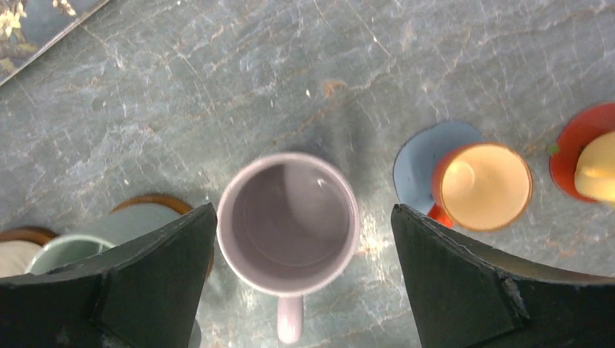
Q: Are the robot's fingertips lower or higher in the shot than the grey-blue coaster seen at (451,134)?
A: lower
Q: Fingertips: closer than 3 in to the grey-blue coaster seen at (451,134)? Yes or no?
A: no
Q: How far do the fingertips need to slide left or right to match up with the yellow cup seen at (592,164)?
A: right: 8.7 in
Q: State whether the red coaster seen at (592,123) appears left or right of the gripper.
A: right
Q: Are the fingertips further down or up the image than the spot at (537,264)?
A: up
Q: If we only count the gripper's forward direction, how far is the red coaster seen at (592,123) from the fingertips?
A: approximately 4.7 in
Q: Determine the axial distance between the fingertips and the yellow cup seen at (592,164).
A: approximately 2.9 in
